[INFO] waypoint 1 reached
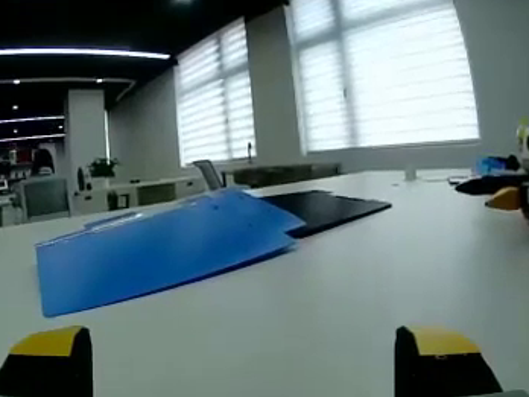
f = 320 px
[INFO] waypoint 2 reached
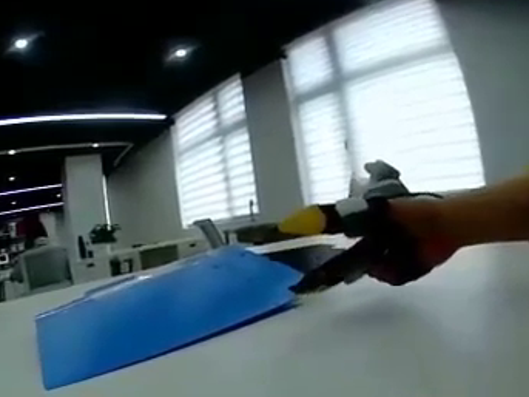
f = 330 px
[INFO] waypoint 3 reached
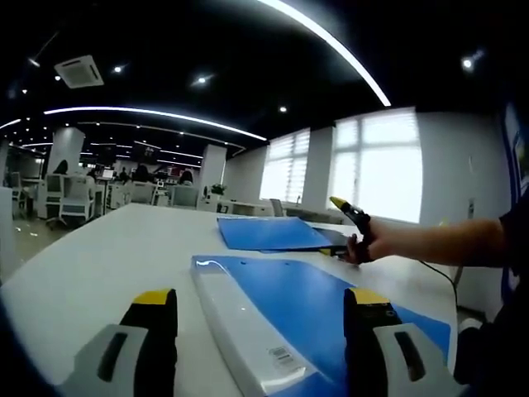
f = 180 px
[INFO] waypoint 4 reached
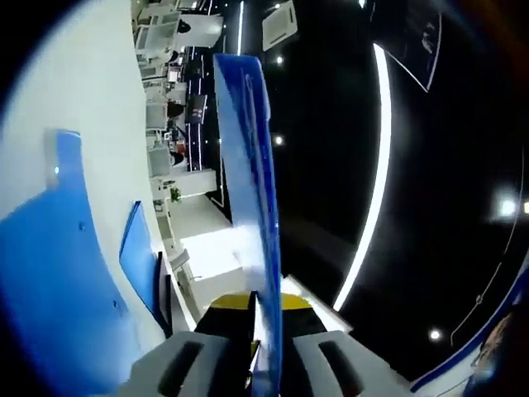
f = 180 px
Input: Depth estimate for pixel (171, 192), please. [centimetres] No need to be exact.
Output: The camera is 336 centimeters from pixel (171, 192).
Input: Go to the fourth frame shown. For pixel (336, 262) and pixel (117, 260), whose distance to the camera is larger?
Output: Pixel (336, 262) sits farther back.
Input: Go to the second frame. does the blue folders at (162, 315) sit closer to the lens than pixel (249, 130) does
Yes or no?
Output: Yes
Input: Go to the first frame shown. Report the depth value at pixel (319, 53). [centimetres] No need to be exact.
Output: It's roughly 282 centimeters from the lens.
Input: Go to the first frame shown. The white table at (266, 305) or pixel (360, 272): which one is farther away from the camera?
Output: Pixel (360, 272).
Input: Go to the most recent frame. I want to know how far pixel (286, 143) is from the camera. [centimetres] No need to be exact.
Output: Looks like 292 centimeters.
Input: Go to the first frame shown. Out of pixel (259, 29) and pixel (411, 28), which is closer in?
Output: Pixel (411, 28) is in front.
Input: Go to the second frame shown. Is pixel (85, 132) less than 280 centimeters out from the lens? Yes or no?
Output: No
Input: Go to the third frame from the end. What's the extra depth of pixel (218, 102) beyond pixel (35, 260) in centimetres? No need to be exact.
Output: Close to 198 centimeters.
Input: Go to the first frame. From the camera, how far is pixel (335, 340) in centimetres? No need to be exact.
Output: Somewhere near 19 centimeters.
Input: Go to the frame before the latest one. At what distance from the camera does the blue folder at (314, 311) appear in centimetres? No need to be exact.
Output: Roughly 15 centimeters from the viewpoint.
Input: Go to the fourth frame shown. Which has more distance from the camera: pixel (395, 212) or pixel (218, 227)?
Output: That would be pixel (218, 227).
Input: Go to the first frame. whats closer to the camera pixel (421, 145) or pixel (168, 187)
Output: Pixel (421, 145), by the look of it.
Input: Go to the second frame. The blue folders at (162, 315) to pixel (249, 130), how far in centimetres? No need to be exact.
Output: 343 centimeters
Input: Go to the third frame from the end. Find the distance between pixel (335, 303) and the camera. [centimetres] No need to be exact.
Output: The depth is 38 centimeters.
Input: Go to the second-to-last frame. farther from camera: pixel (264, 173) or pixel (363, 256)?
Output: Pixel (264, 173) sits farther back.
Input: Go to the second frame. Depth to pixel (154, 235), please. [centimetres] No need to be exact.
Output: 548 centimeters from the camera.
